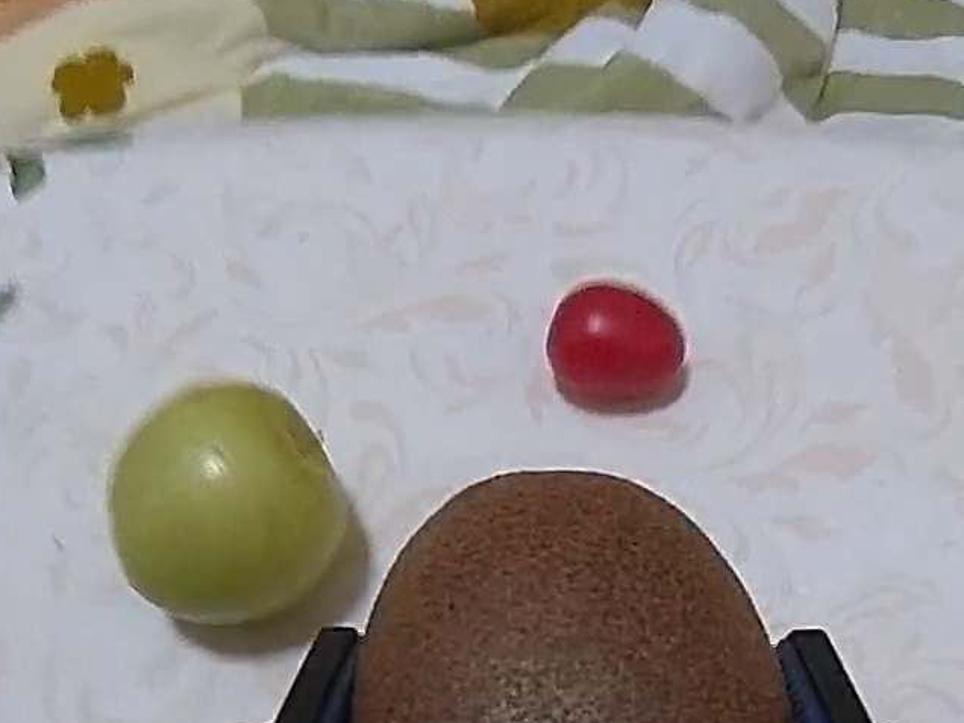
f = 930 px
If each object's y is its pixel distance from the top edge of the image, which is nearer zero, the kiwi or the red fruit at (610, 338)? the red fruit
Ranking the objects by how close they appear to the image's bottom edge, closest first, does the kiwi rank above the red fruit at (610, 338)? yes
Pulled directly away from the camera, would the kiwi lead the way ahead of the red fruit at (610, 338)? no
